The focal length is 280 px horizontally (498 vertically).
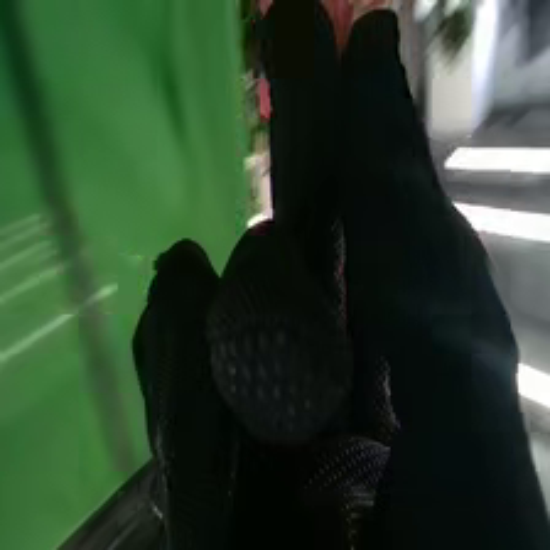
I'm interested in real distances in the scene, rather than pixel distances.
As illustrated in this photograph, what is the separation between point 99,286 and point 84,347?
145 millimetres

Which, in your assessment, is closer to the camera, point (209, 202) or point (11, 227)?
point (11, 227)

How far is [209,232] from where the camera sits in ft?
4.522

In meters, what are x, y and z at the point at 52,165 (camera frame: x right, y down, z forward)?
(-0.773, -0.208, 0.945)

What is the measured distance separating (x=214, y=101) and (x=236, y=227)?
1.215 feet

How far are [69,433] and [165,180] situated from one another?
68.7 centimetres

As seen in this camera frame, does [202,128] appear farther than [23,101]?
Yes

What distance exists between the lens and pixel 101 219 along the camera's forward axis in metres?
1.066

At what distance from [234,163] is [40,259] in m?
0.833

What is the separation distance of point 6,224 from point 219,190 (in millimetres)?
791

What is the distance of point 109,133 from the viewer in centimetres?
105.6

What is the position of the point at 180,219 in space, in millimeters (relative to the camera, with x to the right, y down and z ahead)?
(-449, -139, 1281)

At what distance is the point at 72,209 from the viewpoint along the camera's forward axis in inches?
39.27

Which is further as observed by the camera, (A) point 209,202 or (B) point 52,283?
(A) point 209,202

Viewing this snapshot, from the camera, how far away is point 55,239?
97.4cm

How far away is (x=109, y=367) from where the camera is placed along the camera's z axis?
1.139 meters

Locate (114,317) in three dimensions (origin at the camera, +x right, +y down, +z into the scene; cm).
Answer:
(-67.1, 10.4, 113.2)

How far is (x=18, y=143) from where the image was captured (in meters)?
0.879

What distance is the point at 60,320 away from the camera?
1013mm

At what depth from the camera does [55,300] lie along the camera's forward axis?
0.995m

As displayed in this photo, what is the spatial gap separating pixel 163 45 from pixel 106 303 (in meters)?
0.648
